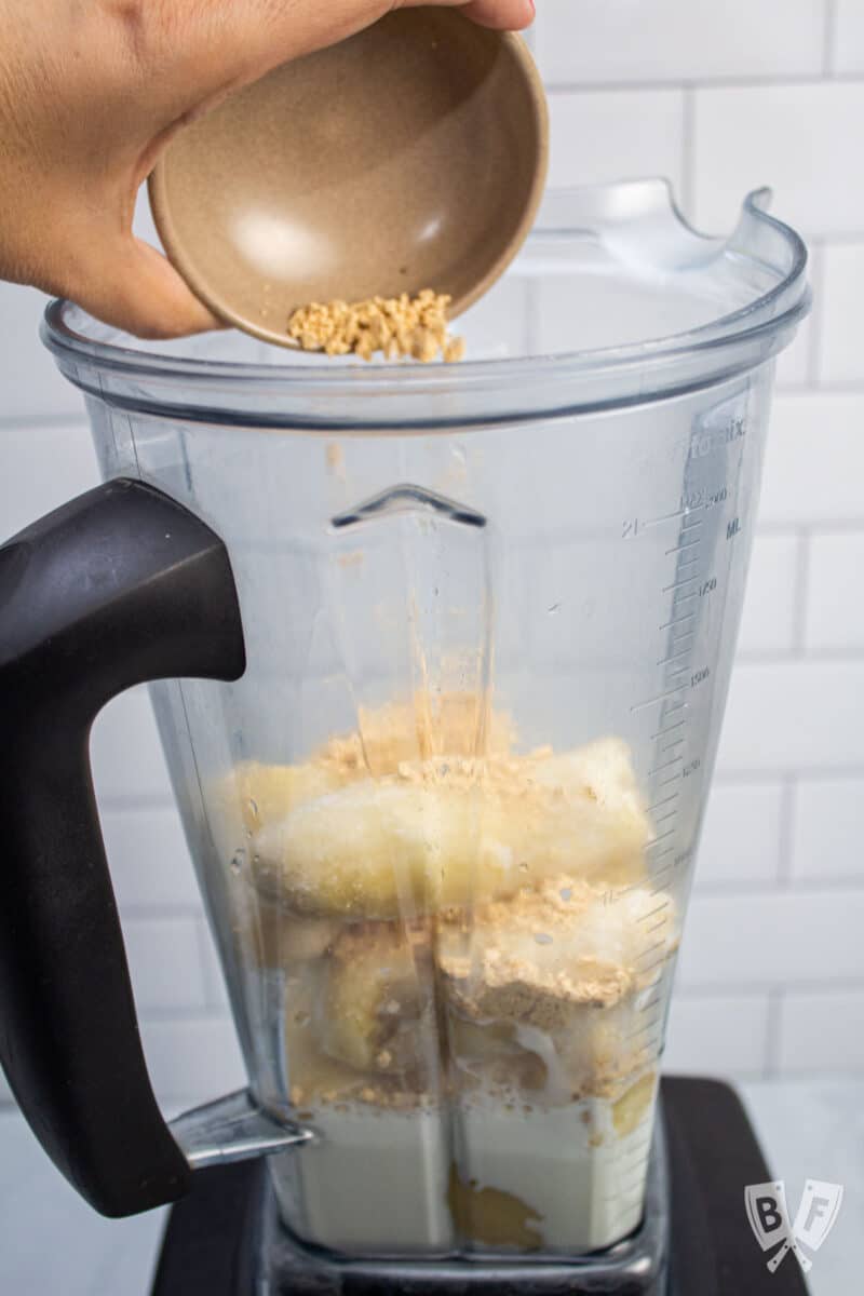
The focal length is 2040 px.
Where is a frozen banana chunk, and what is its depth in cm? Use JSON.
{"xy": [457, 836], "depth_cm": 49.6}
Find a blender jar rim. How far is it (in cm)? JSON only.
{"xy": [476, 377], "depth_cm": 44.3}
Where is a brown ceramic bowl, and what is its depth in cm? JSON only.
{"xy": [361, 173], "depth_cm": 54.7}
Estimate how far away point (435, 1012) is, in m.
0.519
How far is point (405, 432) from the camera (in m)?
0.453
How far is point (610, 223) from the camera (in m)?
0.584
